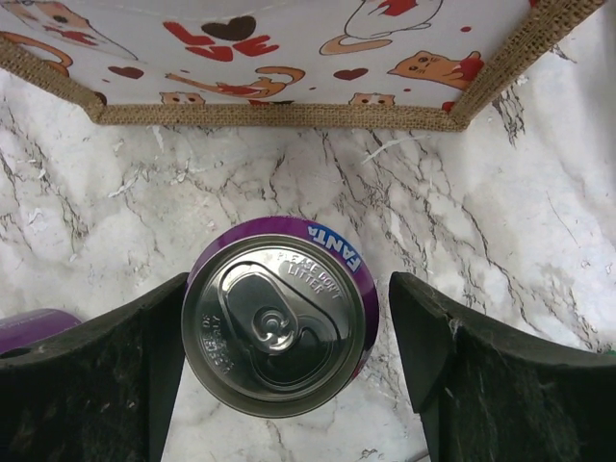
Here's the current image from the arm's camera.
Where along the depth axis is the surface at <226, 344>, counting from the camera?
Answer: 0.110 metres
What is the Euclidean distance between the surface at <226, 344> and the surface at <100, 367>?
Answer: 0.039 metres
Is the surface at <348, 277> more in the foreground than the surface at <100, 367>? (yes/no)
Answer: No
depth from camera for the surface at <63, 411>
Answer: 0.064 metres
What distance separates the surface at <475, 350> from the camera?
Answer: 0.077 metres
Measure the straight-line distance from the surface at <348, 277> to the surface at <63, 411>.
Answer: 0.073 metres
